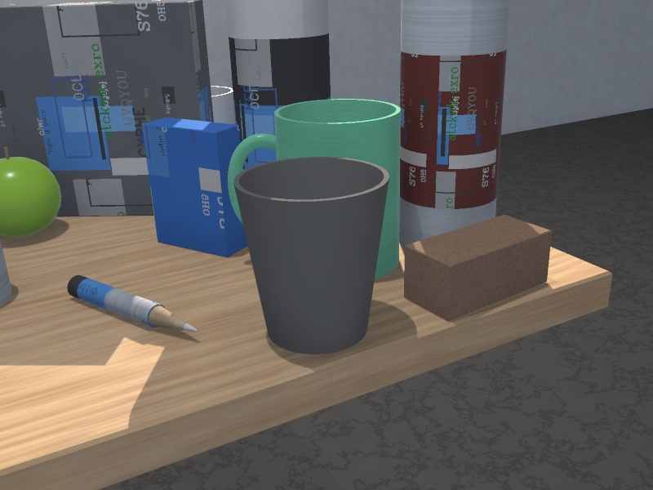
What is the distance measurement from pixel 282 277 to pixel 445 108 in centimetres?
18.7

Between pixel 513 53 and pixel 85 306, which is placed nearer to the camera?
pixel 85 306

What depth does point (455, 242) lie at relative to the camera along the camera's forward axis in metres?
0.446

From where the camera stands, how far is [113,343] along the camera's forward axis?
0.416 meters

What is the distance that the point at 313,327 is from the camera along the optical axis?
1.272 ft

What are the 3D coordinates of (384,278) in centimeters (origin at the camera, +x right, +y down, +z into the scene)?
(4.1, 2.4, 49.1)

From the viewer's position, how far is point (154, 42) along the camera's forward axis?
574 millimetres

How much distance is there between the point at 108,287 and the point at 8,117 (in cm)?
24.5

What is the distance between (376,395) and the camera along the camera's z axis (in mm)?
1809

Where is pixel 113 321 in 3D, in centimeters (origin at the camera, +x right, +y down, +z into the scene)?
(-13.8, 4.9, 44.3)

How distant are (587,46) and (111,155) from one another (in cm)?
463.0

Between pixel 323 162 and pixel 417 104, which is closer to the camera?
pixel 323 162

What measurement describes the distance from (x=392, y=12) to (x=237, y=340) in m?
3.678

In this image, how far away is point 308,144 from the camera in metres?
0.451

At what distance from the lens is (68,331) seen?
0.431 m

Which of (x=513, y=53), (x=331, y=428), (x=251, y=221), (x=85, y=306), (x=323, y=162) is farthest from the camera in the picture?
(x=513, y=53)

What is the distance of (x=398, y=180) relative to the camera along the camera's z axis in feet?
1.601

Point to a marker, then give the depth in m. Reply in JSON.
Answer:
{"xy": [125, 304], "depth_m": 0.437}
